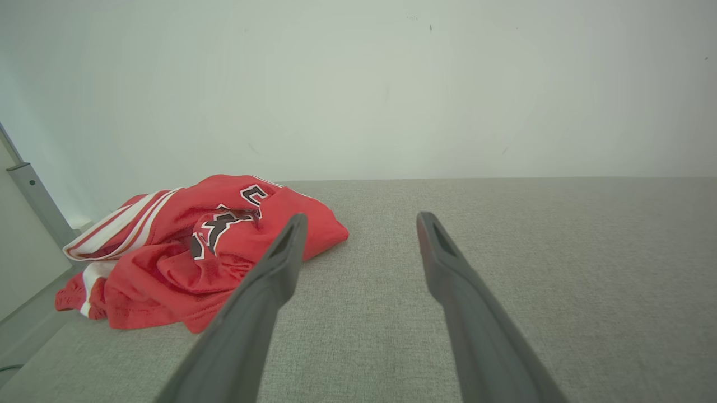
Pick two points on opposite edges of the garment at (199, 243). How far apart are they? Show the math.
Physical size ≈ 23.4 cm
Edges: (85, 316), (287, 188)
Size in pixels = √((287 - 85)² + (316 - 188)²) = 239 px
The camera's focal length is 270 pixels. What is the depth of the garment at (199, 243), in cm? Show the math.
Distance from the camera = focal length × physical size / size in pixels = 270 × 23.4 / 239 = 26.4 cm
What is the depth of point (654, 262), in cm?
26.3
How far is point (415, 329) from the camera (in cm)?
22.0
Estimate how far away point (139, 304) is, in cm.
24.6
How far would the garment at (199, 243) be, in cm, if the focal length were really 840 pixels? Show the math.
Distance from the camera = focal length × physical size / size in pixels = 840 × 23.4 / 239 = 82.2 cm
